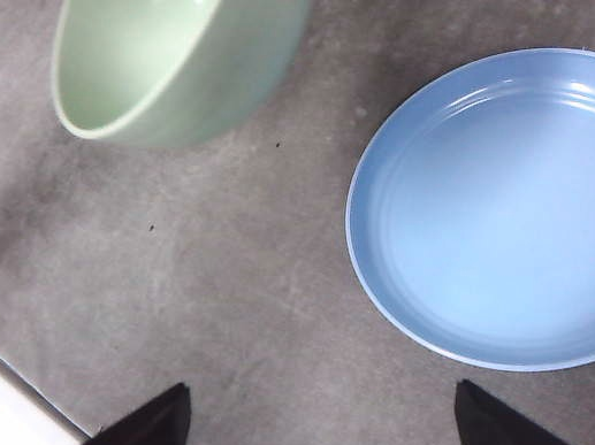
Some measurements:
1. What advance is still needed to bring the fingertips level with the green bowl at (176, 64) (cm)? Reply in plain English.
10.3 cm.
2. Looking at the image, how far left or right of the fingertips is the green bowl (cm)? Reply in plain English.
Maybe 5.4 cm to the left.
3. Where does the blue plate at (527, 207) sit laterally compared with the fingertips (cm)? Reply in plain English.
Probably 12.3 cm to the right.
4. gripper cam: up or down to line up with the green bowl? Reply in plain English.
Needs to go up.
5. How much reach is still needed along the approach axis to get level with the blue plate (cm)? Reply in plain English.
20.1 cm more.
